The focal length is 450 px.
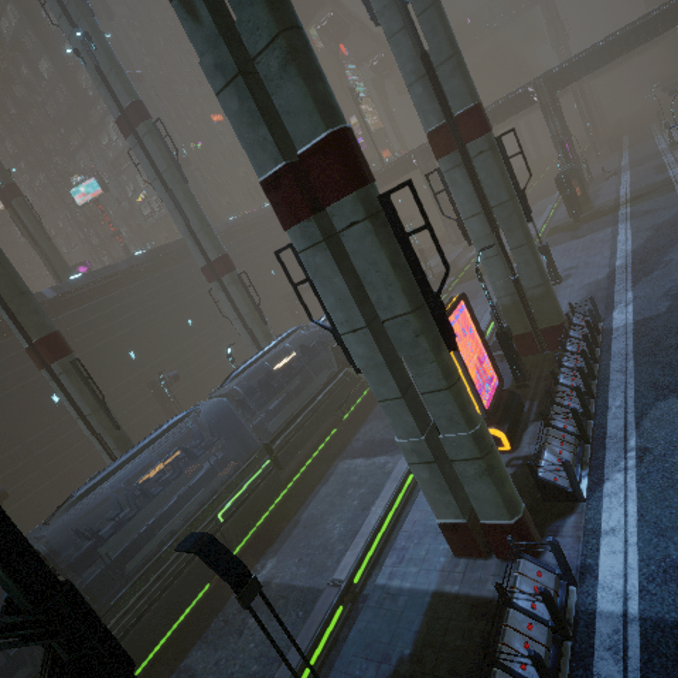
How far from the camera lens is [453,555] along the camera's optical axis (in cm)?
1168

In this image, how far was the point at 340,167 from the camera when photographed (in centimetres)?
830

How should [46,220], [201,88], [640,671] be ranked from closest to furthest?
1. [640,671]
2. [201,88]
3. [46,220]

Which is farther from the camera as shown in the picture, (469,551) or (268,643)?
(268,643)

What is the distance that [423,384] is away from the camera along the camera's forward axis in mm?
9668

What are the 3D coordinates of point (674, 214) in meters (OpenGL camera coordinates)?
(20.27, 7.50, -27.63)

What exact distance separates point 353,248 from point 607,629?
339 inches

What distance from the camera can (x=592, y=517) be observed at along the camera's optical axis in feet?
35.3

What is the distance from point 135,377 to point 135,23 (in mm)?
46383

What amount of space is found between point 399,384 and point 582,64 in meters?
45.5

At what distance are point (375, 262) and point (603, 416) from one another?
9.70 m

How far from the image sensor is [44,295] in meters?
31.3

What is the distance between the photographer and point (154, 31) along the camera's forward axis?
5772 cm

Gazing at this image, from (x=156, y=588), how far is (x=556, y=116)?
164 feet

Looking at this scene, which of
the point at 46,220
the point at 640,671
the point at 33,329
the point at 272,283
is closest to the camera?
the point at 640,671

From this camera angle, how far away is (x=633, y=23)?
4019cm

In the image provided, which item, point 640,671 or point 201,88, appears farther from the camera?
point 201,88

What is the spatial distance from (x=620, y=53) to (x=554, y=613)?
48297 millimetres

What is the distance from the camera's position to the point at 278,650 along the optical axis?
6.64 m

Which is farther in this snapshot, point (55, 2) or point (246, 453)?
point (55, 2)

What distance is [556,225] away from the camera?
3939 centimetres

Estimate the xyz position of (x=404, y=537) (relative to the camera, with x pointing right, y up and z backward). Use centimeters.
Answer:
(190, -580, -1317)

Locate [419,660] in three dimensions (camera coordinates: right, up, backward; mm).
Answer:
(1710, -6820, -9535)
